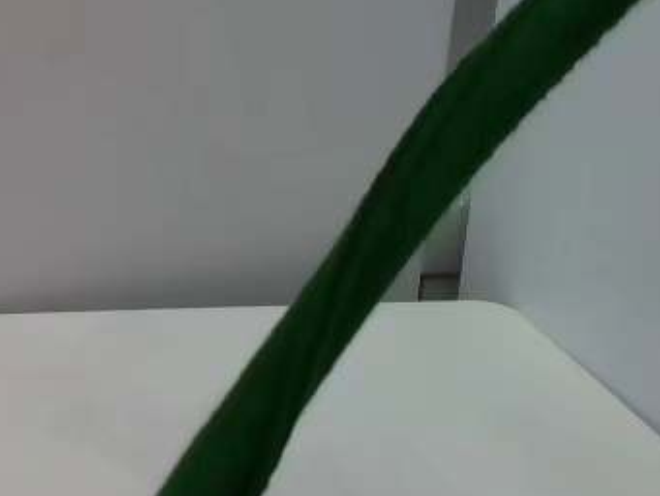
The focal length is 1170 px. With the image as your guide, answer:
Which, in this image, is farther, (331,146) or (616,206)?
(331,146)

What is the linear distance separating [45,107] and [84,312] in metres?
0.133

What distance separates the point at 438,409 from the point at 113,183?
0.269 meters

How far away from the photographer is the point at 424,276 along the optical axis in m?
0.880

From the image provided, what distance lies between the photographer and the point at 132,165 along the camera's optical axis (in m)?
0.775

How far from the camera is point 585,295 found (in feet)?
2.346

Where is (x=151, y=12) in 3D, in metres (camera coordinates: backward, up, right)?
(-0.746, 0.150, -0.114)

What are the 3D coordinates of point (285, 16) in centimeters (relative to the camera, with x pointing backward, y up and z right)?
(-77.8, 15.5, -3.0)

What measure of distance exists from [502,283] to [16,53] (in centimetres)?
35.7

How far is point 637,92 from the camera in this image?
25.97 inches

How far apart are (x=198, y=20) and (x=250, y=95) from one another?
63 millimetres

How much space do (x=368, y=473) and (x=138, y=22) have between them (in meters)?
0.332

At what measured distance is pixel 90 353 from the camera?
69.8cm

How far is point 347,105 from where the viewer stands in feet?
2.660

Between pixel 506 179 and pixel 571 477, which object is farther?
pixel 506 179

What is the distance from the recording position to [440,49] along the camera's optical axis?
32.37 inches

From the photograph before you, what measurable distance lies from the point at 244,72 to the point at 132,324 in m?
0.183

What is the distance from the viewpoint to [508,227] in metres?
0.807

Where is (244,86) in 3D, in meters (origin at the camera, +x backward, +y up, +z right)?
(-0.784, 0.109, -0.057)

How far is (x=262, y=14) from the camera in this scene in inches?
30.40
